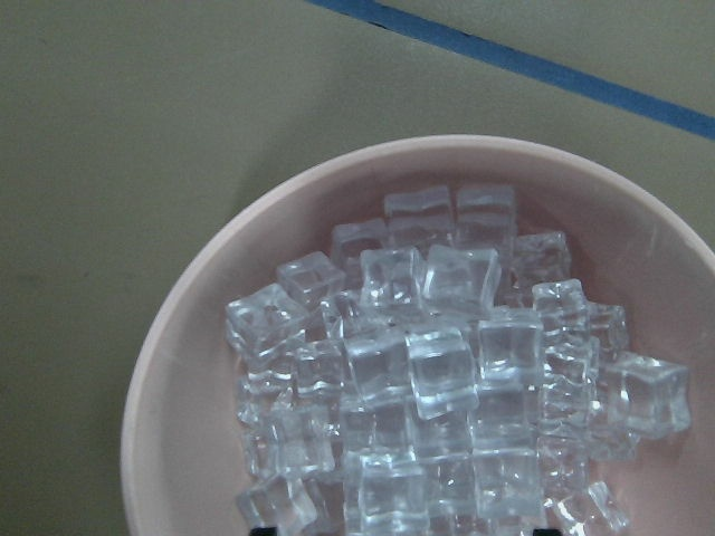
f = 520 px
Work out how far the point at 325,203 is from the camera's viewpoint. I need it in centimetres. Reply in plain English. -> Measured from the camera, the point at 325,203 is 18 centimeters away.
is the point at 488,193 nearer to camera compared to the point at 562,47 -> yes
For this photo, is the point at 238,407 or the point at 55,294 closer to the camera? Reply in plain English. -> When the point at 238,407 and the point at 55,294 are compared by distance to the camera, the closer is the point at 238,407.
39 centimeters — is the point at 679,506 closer than that to the camera? -> yes
Would you say the point at 251,74 sits under 10 centimeters away from the camera? -> no
